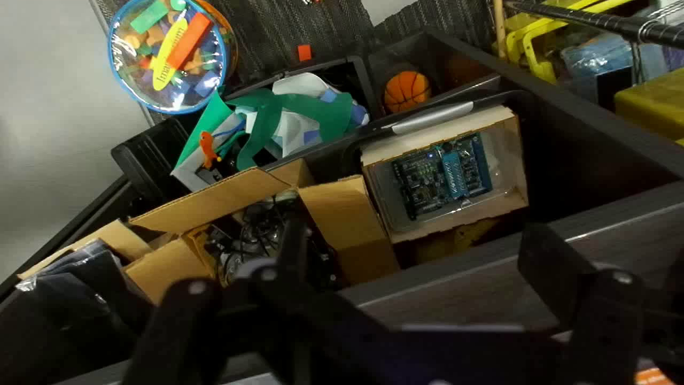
(1) Which is closer to the camera if you compare the surface at column 611, row 348 and the surface at column 382, row 28?
Solution: the surface at column 611, row 348
(2) Give the depth of the surface at column 391, row 217 relative to the camera. Report lengths in m. No need to be exact.
Solution: 0.57 m
(3) Judge whether the surface at column 243, row 162 lies more than 2 m away from the camera.
Solution: no
(4) Distance of the surface at column 197, row 96 from the lens, in m? No need to be exact.
Solution: 1.06 m
(5) Could you estimate how far the surface at column 353, row 297 is from the camera, in m? No need to be exact.
Solution: 0.31 m
(6) How far does the surface at column 243, row 162 sit from the surface at column 353, row 297, in m? No need to be exact.
Solution: 0.64 m
(7) Find out if the surface at column 33, row 285 is farther than 1.2 m from the camera
Solution: no
